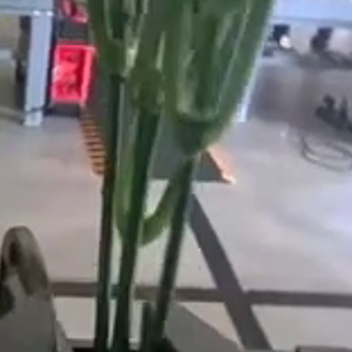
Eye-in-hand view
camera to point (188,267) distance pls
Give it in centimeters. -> 213.4 cm
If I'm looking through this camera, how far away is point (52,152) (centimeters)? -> 275.7 cm
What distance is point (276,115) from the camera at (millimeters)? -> 3546 mm
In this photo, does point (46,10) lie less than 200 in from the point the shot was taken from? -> yes
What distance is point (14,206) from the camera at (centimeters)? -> 230.1 cm
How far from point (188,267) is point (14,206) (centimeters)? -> 59.7 cm
